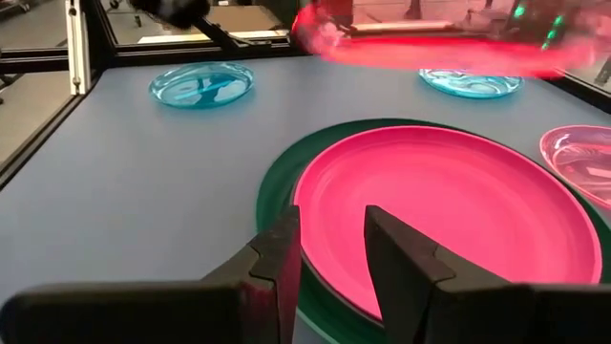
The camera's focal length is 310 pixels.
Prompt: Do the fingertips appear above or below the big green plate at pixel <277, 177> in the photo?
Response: below

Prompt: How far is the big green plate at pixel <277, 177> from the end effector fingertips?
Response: 15 centimetres

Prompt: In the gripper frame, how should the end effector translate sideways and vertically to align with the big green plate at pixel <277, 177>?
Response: left 4 centimetres, then down 4 centimetres

